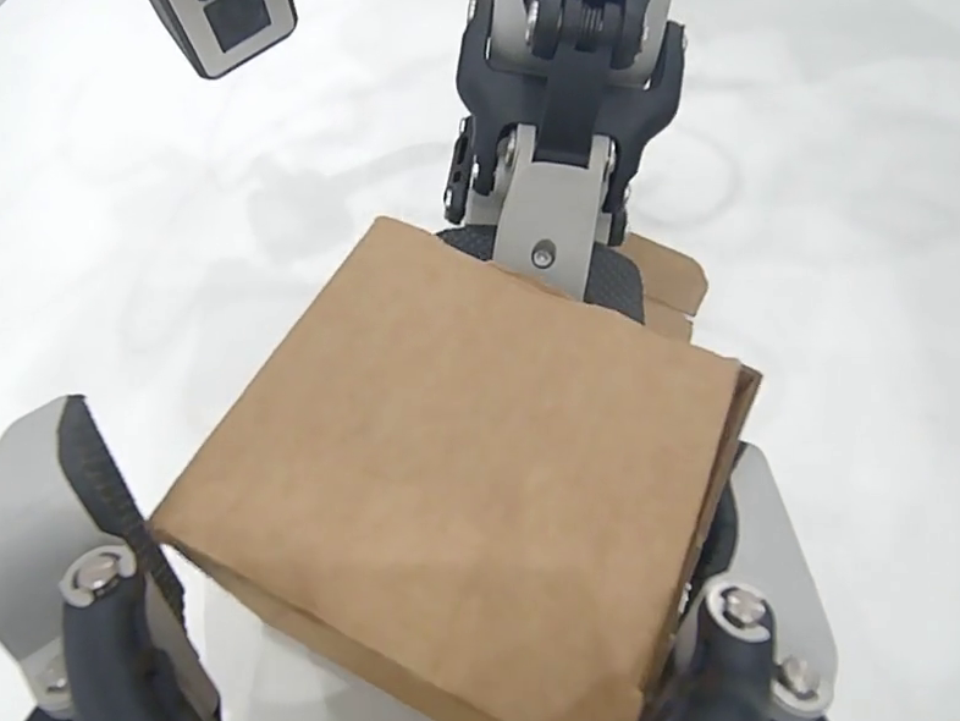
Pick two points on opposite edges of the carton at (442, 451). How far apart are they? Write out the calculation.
True size ~ 8.2 cm
Edges: (272, 355), (679, 587)
Size in the image = sqrt((679 - 272)**2 + (587 - 355)**2) = 468 px
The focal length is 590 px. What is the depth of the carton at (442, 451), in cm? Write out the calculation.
Distance from the camera = focal length * true size / size in the image = 590 * 8.2 / 468 = 10.3 cm
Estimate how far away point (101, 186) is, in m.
0.246
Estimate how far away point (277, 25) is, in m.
0.166
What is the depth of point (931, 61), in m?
0.312
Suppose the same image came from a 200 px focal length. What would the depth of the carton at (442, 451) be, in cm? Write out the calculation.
Distance from the camera = focal length * true size / size in the image = 200 * 8.2 / 468 = 3.5 cm
